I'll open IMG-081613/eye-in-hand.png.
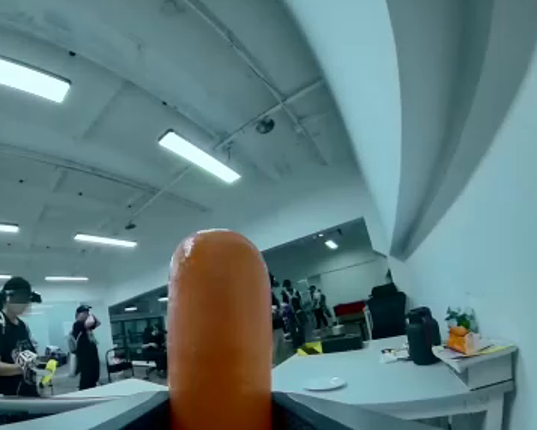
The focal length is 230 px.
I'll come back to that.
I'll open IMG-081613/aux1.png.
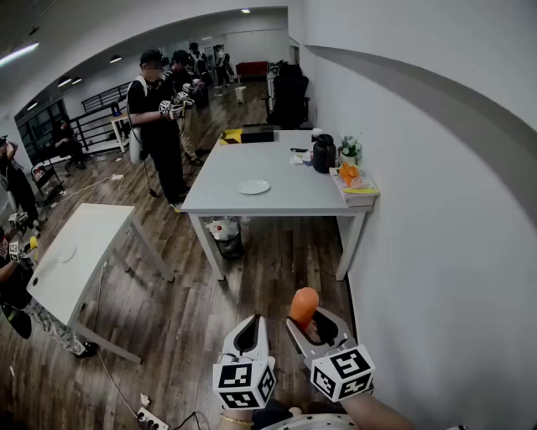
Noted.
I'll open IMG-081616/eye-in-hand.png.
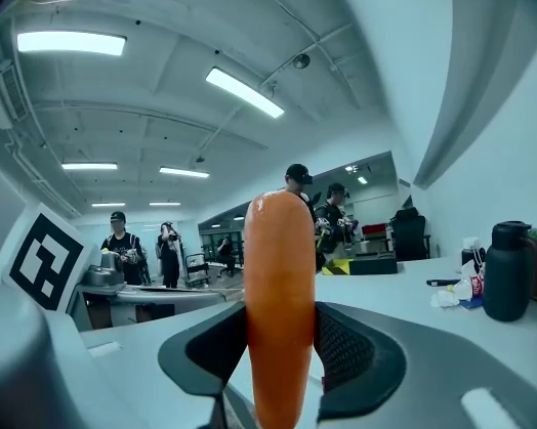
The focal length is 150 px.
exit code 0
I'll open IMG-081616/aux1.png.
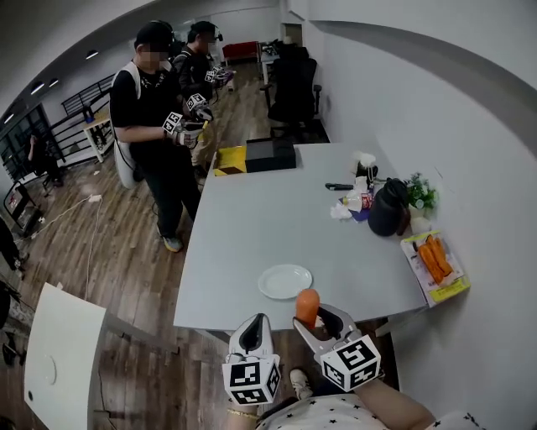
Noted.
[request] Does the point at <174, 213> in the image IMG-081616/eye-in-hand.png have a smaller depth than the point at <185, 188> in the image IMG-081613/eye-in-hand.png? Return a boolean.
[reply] False
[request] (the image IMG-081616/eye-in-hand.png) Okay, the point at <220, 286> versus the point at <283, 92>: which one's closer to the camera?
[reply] The point at <283, 92>
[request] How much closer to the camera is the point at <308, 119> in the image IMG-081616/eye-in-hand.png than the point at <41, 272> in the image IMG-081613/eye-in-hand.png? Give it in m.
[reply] 1.17 m
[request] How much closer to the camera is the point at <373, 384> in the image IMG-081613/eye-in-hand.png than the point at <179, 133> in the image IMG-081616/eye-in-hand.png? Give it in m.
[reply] 2.42 m
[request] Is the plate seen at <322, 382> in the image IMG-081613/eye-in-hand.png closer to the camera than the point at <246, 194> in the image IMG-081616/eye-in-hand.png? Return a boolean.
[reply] True
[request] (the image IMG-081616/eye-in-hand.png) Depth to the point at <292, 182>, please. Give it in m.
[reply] 1.19 m
